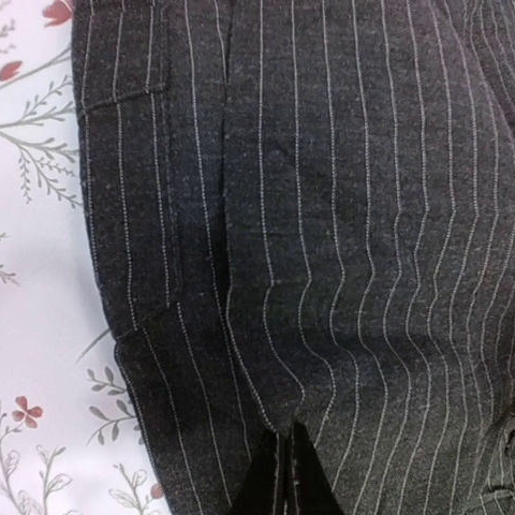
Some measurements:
Operator: How far do the fingertips need to slide left or right to match up with the black cloth at [336, 227]? Give it in centimeters. Use signs: + is right.
Robot: 1.6
Operator: How far forward until the jaws are level with the black cloth at [336, 227]? Give it in centimeters.
Robot: 4.5
Operator: From the hand camera, give the black cloth at [336, 227]'s vertical offset from the gripper centerline. Give it in centimeters. Count down as positive.
Robot: -4.5
